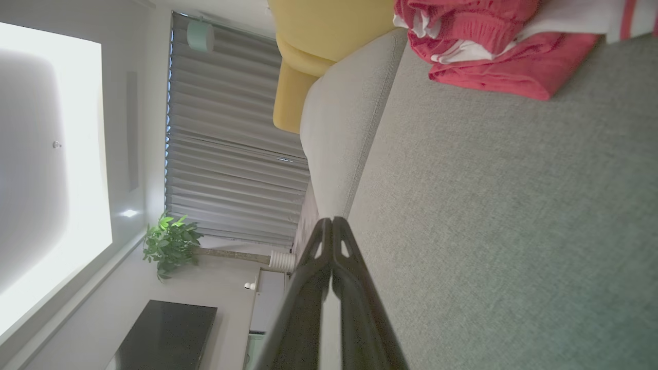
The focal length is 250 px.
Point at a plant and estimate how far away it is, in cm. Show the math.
Position in the image: (170, 245)
Edges: (159, 220), (182, 264)
Apparent size = √((182 − 159)² + (264 − 220)²) = 50 px
Actual size ≈ 64.7 cm
Depth = focal length × actual size / apparent size = 250 × 64.7 / 50 = 323.5 cm
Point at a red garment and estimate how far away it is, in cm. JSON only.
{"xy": [528, 72], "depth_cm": 12.8}
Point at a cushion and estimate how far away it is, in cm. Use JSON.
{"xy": [346, 132], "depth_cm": 61.8}
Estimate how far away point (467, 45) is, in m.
0.170
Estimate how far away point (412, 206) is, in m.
0.229
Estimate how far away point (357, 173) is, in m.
0.574
